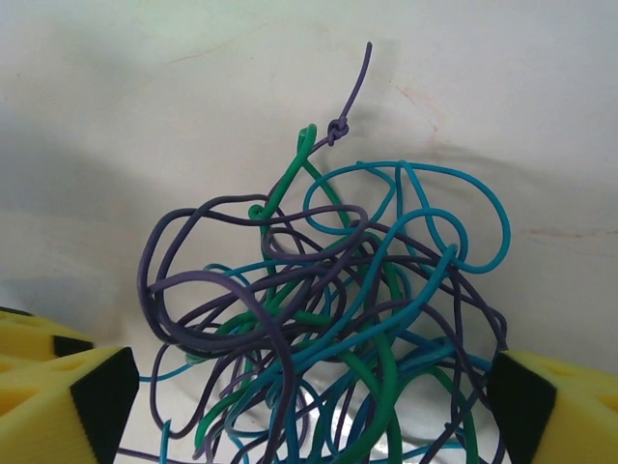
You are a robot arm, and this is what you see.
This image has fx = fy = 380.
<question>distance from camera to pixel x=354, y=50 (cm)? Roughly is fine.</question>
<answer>About 14 cm from the camera.</answer>
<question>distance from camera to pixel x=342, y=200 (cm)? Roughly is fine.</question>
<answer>About 14 cm from the camera.</answer>
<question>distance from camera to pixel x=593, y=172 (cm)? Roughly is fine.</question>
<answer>About 11 cm from the camera.</answer>
